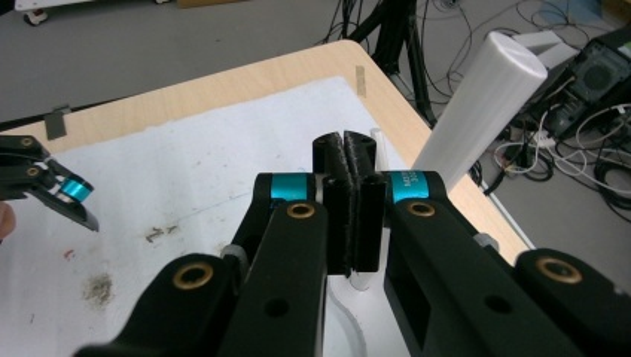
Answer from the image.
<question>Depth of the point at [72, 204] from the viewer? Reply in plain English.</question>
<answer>The point at [72, 204] appears at a camera distance of 0.200 meters.</answer>
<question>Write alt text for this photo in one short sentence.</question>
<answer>A black robot gripper reaches over a stained white sheet on a wooden table, with tangled cables on the floor beyond.</answer>
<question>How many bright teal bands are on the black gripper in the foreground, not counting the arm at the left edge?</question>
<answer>Two teal bands.</answer>
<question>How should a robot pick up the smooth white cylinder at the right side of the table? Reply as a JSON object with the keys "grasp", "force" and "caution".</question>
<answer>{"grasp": "close the jaws on opposite sides of the cylinder", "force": "gentle but firm enough that the smooth surface does not slip", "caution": "check whether it is attached to anything before lifting, and stay clear of the cables behind it"}</answer>
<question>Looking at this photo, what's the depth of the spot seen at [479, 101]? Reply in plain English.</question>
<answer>The distance between the lens and the spot seen at [479, 101] is 0.097 meters.</answer>
